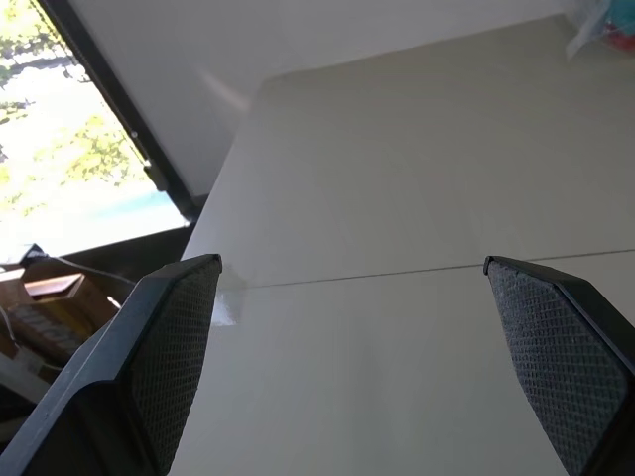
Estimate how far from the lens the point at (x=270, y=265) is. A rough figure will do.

0.32 metres.

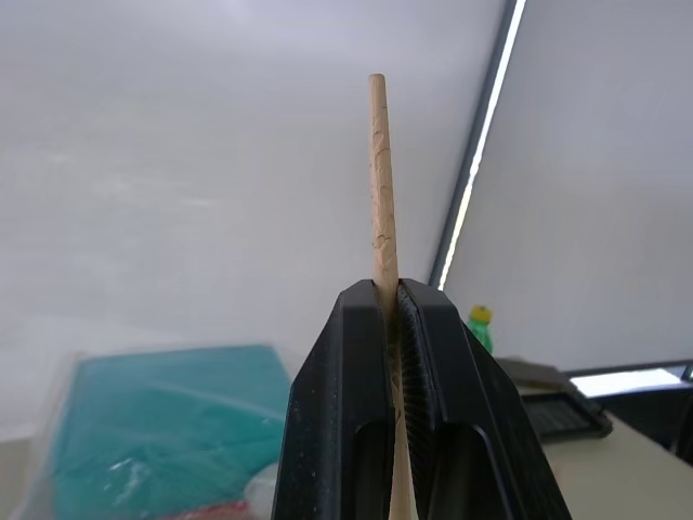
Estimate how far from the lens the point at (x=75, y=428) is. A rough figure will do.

0.37 metres.

